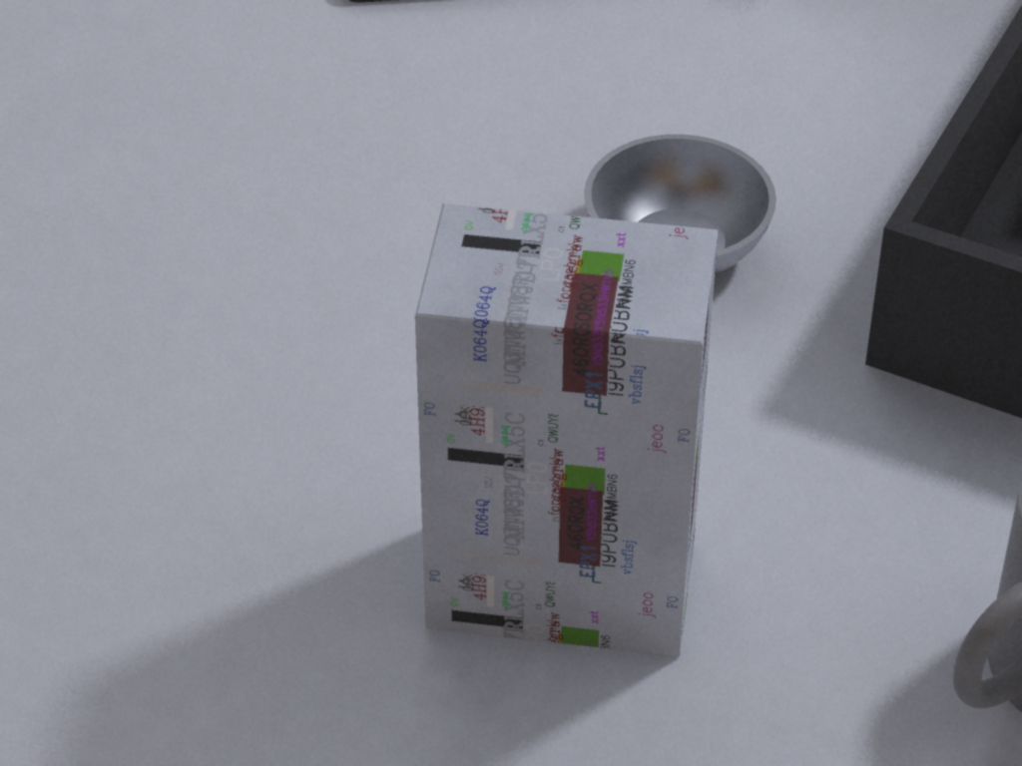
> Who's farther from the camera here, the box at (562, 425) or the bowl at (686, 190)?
bowl
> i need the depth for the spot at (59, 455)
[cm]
103.0
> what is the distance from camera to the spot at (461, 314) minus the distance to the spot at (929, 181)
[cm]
-18.1
